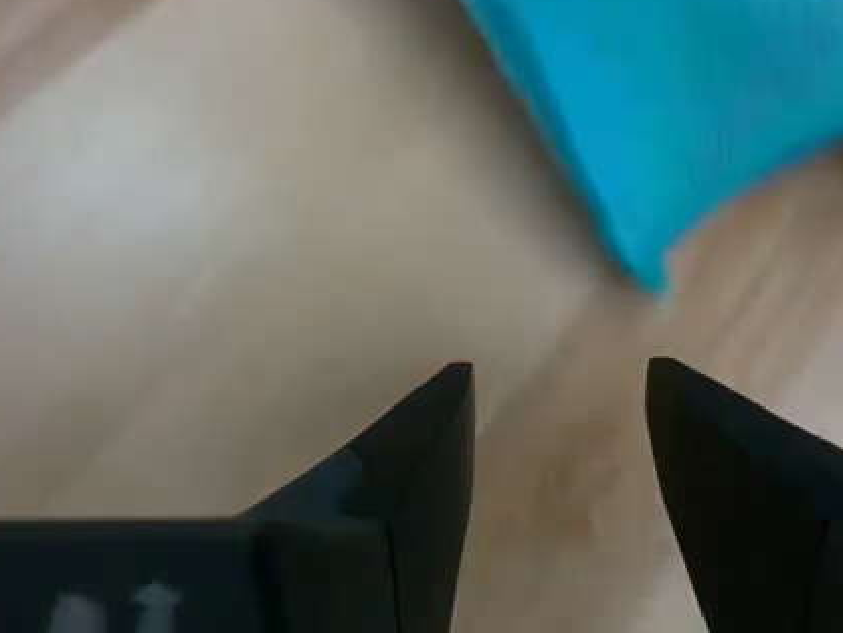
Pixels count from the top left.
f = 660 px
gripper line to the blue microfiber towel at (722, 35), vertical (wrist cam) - 2 in up.
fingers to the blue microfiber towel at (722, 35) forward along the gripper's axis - 1 in.
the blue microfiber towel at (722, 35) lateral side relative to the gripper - Right.
